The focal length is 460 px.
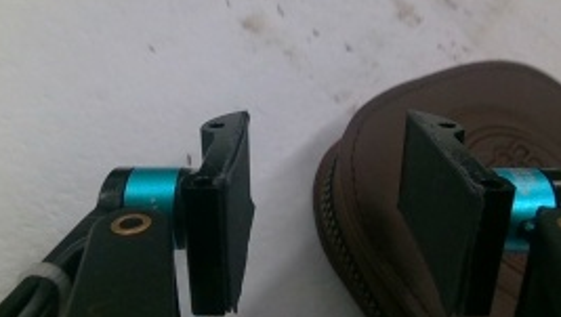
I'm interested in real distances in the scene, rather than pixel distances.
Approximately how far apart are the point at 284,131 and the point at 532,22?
164 mm

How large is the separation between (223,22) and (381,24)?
2.73 inches

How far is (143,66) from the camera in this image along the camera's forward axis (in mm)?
146

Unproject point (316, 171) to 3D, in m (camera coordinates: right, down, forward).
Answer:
(0.011, 0.004, 0.145)

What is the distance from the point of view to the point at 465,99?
0.451 ft

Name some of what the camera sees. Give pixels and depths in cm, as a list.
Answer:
- pouch [515,124]: 13.9 cm

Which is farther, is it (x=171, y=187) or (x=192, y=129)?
(x=192, y=129)

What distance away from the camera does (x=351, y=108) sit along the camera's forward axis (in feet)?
0.534

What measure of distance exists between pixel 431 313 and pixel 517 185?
0.129 ft

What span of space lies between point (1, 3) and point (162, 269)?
0.409 ft

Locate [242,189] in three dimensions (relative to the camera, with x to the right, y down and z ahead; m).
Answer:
(-0.008, 0.006, 0.093)

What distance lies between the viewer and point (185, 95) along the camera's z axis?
14.5cm

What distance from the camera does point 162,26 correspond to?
0.513 ft

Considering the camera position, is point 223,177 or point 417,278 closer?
point 223,177

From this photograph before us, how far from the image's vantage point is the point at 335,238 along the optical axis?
0.394ft

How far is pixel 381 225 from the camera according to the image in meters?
0.103

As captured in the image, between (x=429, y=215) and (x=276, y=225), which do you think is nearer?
(x=429, y=215)

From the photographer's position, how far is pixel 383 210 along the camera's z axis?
0.344 ft
